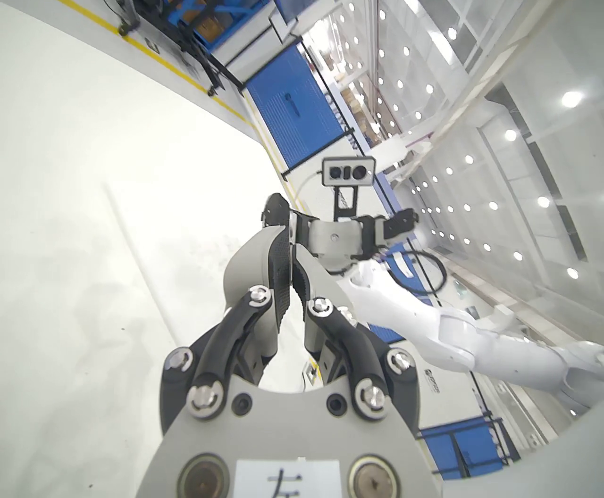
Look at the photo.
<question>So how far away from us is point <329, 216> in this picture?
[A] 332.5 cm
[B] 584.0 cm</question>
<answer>[A]</answer>
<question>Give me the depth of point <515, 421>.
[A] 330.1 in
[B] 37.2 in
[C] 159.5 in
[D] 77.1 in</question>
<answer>[C]</answer>
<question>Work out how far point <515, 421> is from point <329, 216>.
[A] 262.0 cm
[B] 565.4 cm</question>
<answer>[B]</answer>
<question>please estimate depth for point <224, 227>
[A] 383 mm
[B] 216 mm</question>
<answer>[A]</answer>
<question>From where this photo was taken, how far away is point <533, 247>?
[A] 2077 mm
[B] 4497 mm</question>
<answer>[B]</answer>
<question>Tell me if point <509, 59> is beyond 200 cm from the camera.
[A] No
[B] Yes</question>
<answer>[B]</answer>
